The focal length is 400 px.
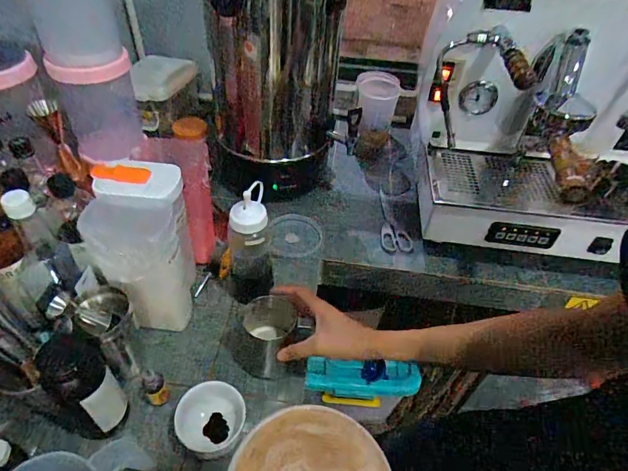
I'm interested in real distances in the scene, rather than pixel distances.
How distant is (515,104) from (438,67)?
17.4 cm

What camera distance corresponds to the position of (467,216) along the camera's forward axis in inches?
29.25

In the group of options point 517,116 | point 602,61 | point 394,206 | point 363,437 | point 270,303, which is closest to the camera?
point 363,437

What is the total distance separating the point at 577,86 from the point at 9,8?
0.899 m

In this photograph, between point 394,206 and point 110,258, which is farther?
point 394,206

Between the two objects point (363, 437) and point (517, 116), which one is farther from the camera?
point (517, 116)

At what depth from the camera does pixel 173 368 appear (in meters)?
0.634

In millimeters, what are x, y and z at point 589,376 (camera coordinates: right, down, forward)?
(332, 170, 505)

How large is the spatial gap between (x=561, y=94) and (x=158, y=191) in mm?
682

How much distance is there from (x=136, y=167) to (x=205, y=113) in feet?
2.180

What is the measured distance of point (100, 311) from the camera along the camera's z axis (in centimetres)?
55.2

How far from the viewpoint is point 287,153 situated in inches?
41.34

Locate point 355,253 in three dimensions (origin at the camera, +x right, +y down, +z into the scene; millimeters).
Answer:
(85, 37, 841)

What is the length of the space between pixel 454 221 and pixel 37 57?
0.751 meters

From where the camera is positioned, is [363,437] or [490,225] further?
[490,225]

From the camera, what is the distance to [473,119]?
0.806 metres

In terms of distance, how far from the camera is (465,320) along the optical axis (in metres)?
0.869

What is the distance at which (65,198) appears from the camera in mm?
536

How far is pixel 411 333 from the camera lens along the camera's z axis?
22.19 inches

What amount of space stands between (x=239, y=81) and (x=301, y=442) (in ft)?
2.526

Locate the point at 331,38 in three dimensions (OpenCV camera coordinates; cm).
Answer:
(3.6, -42.0, 86.5)

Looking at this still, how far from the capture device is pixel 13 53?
0.600 meters

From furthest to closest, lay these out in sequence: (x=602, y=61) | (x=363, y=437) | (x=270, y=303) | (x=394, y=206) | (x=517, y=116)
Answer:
(x=394, y=206) → (x=517, y=116) → (x=602, y=61) → (x=270, y=303) → (x=363, y=437)
